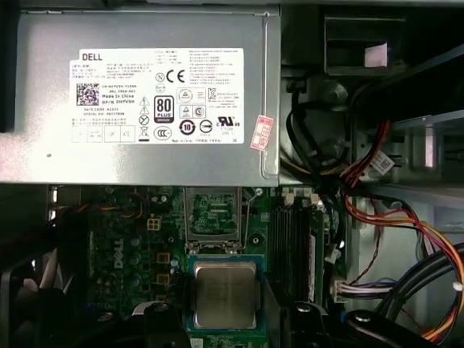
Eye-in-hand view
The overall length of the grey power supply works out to 0.117 m.
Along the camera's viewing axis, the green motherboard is 0.282 m out.
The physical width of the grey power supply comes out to 0.079 m.
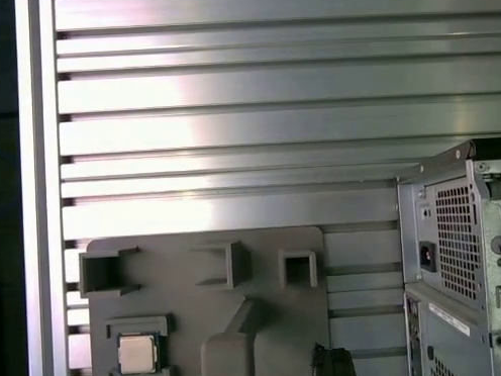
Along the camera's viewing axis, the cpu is 0.351 m out.
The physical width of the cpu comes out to 0.035 m.
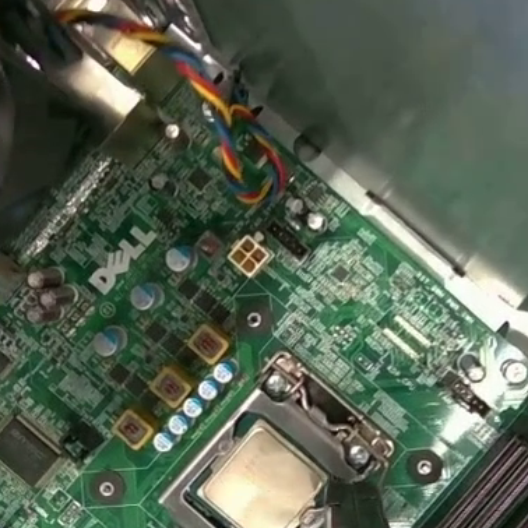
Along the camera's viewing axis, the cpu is 0.179 m out.
